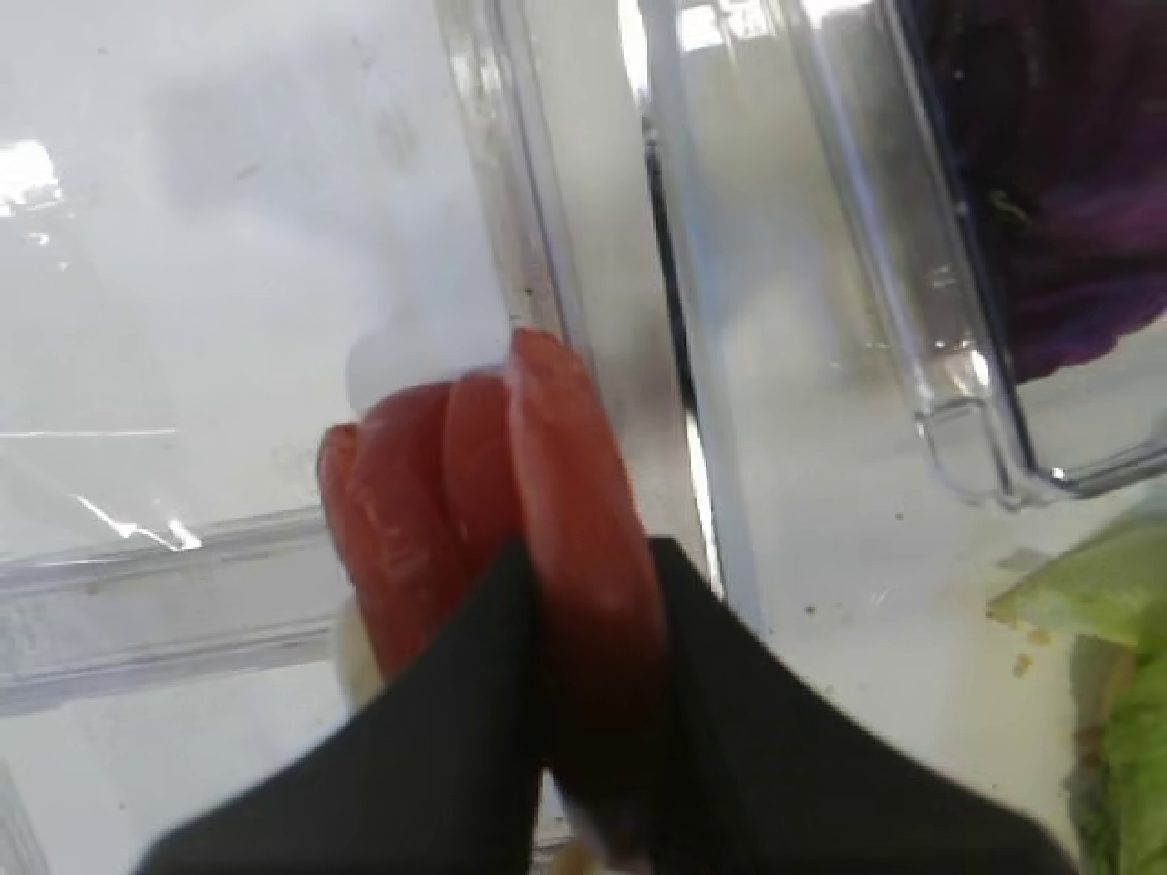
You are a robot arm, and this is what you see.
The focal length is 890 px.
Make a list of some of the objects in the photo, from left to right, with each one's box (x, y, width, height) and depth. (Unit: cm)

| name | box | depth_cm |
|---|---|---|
| clear plastic bin | [0, 0, 702, 875] | 19.4 |
| clear plastic bin | [779, 0, 388, 509] | 19.4 |
| purple cabbage | [914, 0, 253, 381] | 15.1 |
| green lettuce | [990, 512, 177, 363] | 19.2 |

